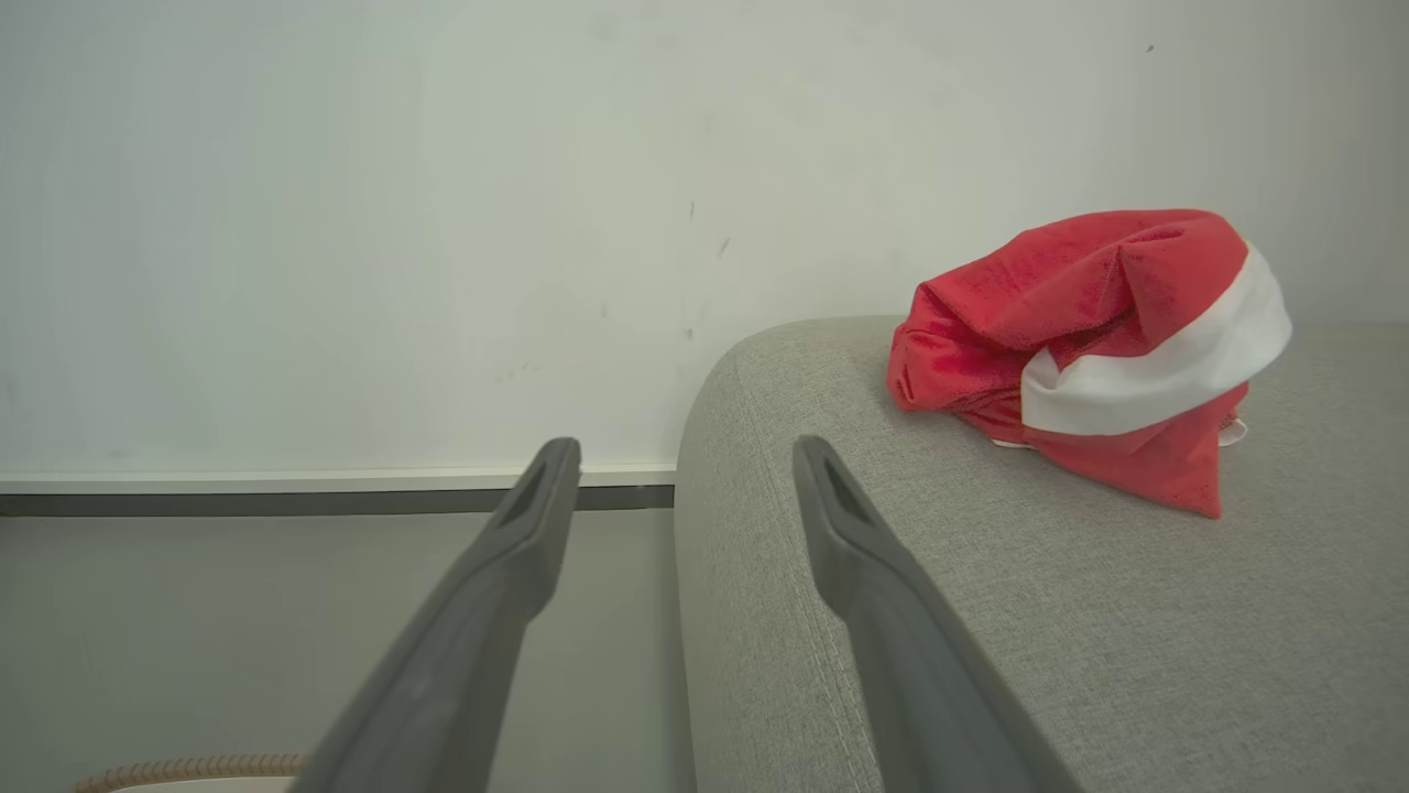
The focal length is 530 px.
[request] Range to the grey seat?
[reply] 17.8 cm.
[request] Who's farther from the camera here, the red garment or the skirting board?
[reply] The skirting board.
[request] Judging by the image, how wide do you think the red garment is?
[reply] 13.7 cm.
